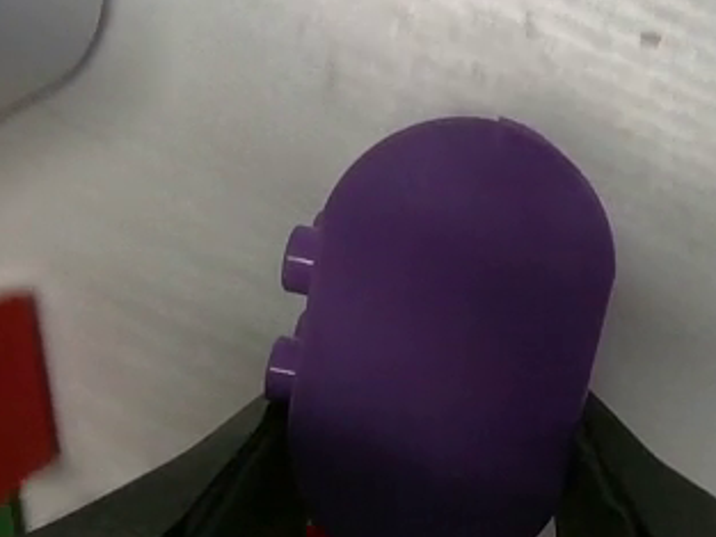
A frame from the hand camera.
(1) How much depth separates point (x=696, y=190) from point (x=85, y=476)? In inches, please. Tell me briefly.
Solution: My estimate is 1.0 in.
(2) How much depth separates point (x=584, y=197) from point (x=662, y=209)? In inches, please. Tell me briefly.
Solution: My estimate is 1.2 in.
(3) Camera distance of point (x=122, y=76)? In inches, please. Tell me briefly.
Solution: It's about 6.1 in away.
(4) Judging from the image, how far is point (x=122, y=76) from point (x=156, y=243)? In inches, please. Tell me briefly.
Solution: Estimated: 1.1 in.
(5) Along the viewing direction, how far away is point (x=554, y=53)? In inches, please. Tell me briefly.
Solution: Close to 5.6 in.
